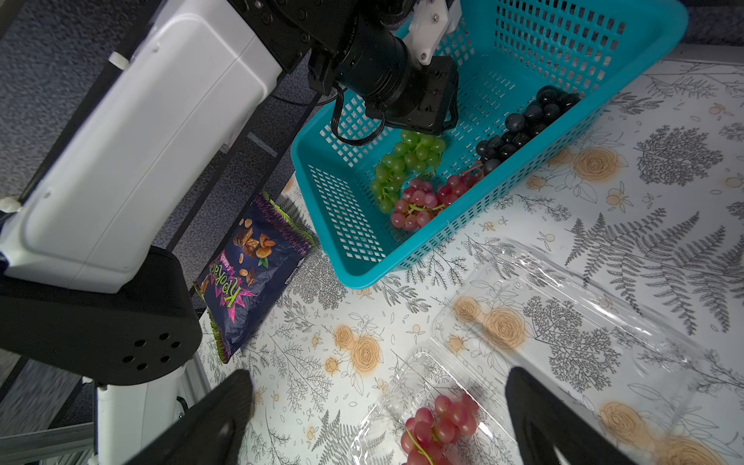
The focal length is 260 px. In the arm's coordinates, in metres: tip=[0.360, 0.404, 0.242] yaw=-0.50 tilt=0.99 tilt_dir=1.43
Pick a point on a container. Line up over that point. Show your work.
Container: at (608, 355)
Spot straight below the gripper: (478, 371)
Error right in the image ≈ 0.112 m
Error up in the image ≈ 0.013 m
Image right, in the arm's axes = (cos(yaw), sin(yaw)) = (cos(-0.50), sin(-0.50)) = (0.878, -0.479)
Image up, in the arm's axes = (-sin(yaw), cos(yaw)) = (0.479, 0.878)
Move = error right * image right + error up * image up = 0.112 * (0.878, -0.479) + 0.013 * (0.479, 0.878) = (0.105, -0.042) m
Target = tip + move = (0.360, 0.404) + (0.105, -0.042) = (0.465, 0.362) m
Distance to move = sqrt(0.105^2 + (-0.042)^2) = 0.113 m
Lined up before the move (within 0.02 m)? 0.113 >= 0.02, so no
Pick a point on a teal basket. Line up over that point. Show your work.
Teal basket: at (585, 47)
Spot straight below the gripper: (478, 371)
Error right in the image ≈ 0.161 m
Error up in the image ≈ 0.289 m
Image right, in the arm's axes = (cos(yaw), sin(yaw)) = (cos(-0.50), sin(-0.50)) = (0.878, -0.479)
Image up, in the arm's axes = (-sin(yaw), cos(yaw)) = (0.479, 0.878)
Move = error right * image right + error up * image up = 0.161 * (0.878, -0.479) + 0.289 * (0.479, 0.878) = (0.280, 0.177) m
Target = tip + move = (0.360, 0.404) + (0.280, 0.177) = (0.640, 0.581) m
Distance to move = sqrt(0.280^2 + 0.177^2) = 0.331 m
Lined up before the move (within 0.02 m)? 0.331 >= 0.02, so no
